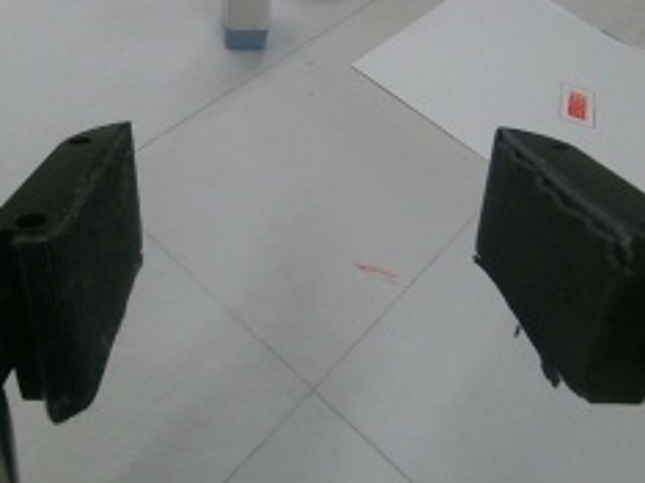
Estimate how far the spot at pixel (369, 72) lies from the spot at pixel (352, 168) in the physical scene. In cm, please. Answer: 4.8
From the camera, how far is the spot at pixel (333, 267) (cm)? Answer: 17.5
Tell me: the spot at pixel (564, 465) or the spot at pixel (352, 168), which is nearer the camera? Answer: spot at pixel (564, 465)
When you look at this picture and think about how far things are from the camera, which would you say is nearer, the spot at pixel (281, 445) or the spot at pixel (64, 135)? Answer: spot at pixel (281, 445)
